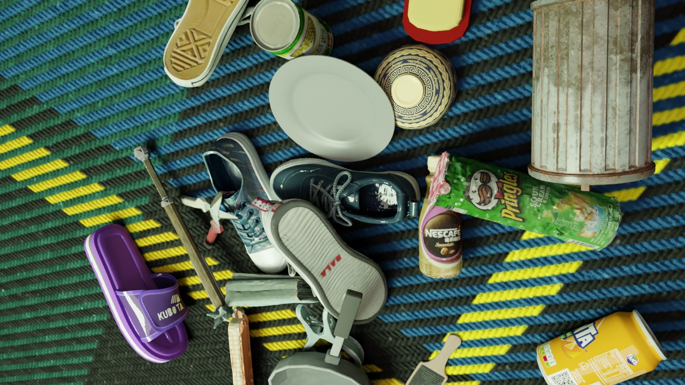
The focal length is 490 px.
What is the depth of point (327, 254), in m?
0.68
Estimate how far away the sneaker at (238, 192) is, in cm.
75.5
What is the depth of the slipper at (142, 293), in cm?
85.5
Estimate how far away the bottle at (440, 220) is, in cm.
67.8
